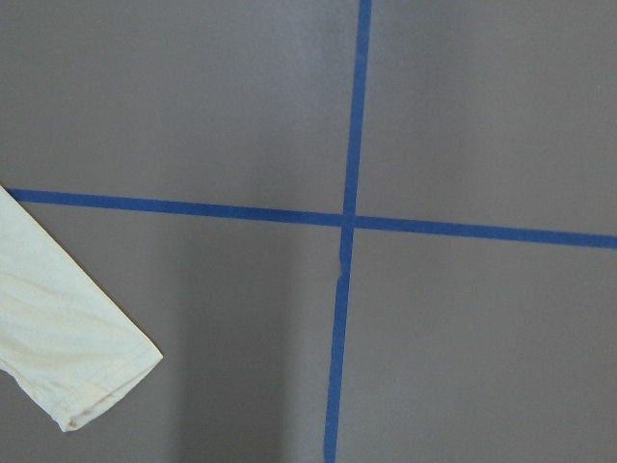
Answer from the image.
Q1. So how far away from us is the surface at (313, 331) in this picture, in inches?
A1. Close to 13.7 in.

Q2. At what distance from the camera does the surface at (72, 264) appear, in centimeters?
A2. Somewhere near 36.2 cm.

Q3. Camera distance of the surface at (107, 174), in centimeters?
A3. 36.5 cm from the camera.

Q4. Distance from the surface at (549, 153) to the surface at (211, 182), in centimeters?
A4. The distance is about 26.6 cm.

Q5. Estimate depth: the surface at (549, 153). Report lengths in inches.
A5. The depth is 13.6 in.

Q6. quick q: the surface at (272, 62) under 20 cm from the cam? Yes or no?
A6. no

